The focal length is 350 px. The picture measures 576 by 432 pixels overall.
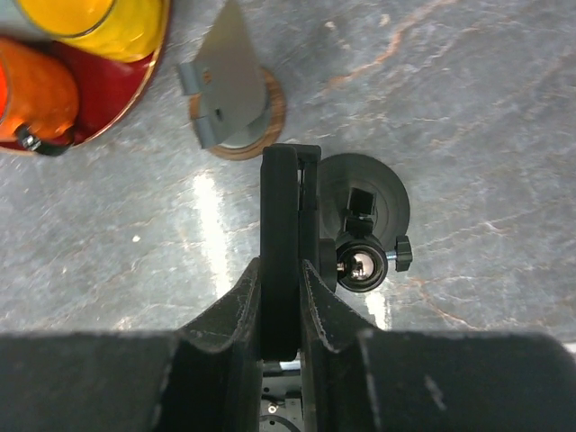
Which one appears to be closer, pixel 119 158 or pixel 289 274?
pixel 289 274

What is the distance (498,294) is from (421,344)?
363 mm

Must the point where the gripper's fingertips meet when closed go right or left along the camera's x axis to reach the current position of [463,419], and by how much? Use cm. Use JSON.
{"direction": "right", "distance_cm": 1.7}

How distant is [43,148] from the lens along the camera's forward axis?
294mm

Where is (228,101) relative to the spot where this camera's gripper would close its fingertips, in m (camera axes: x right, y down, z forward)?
(-0.038, -0.100, 0.092)

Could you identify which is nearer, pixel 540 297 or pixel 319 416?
pixel 319 416

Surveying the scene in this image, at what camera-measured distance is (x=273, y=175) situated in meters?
0.130

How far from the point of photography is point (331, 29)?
31.6cm

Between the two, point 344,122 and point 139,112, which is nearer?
point 344,122

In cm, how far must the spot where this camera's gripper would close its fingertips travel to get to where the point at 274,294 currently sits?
2.8

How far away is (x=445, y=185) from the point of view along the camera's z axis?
32.6 centimetres

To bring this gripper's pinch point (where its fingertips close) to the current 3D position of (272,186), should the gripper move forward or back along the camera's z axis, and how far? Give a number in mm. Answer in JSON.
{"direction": "back", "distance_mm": 20}

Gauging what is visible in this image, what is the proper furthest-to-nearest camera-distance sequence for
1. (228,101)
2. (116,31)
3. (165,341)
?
(116,31) → (228,101) → (165,341)

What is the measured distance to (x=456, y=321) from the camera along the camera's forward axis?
34.5 centimetres

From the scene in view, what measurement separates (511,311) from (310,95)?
0.927 ft

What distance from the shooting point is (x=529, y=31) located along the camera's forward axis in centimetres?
29.6

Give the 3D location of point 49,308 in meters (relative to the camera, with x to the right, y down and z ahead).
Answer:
(-0.276, 0.106, 0.405)

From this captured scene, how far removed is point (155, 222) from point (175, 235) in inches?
0.98

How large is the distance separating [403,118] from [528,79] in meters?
0.109

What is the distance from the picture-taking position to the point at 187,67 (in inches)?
10.65

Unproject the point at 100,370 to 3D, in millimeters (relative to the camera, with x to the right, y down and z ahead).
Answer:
(-17, 14, 32)

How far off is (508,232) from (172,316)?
13.79 inches

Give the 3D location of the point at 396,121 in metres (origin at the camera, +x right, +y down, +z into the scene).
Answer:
(0.101, -0.087, 0.322)

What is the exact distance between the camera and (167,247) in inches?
14.66

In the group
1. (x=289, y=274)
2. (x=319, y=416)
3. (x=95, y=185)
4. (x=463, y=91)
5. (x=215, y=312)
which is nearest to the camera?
(x=319, y=416)

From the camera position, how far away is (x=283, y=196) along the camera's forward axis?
0.421 ft

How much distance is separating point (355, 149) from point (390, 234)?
0.085m
